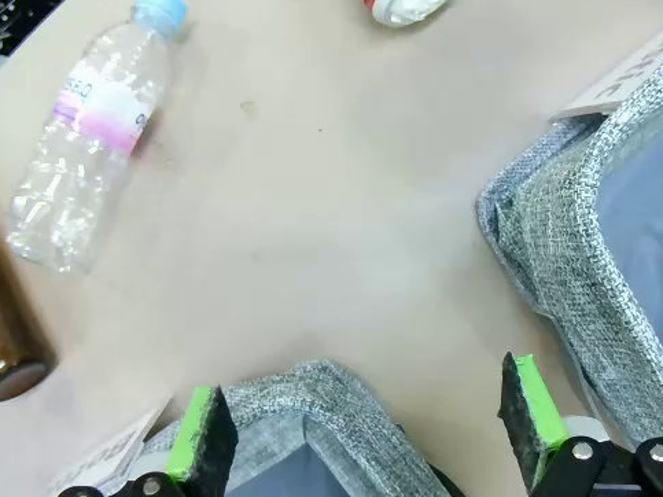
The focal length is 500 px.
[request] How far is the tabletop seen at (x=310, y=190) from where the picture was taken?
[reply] Approx. 26 centimetres.
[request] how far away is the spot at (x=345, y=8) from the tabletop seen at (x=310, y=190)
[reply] Approx. 11 centimetres.
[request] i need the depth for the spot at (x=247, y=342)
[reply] Approx. 26 centimetres.
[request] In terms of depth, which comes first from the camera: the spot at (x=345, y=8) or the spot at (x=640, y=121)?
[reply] The spot at (x=640, y=121).
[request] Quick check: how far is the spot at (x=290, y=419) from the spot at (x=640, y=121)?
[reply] Approx. 20 centimetres.
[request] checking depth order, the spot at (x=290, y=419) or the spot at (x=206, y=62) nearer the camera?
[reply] The spot at (x=290, y=419).
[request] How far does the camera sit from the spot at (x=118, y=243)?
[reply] Approx. 28 centimetres.
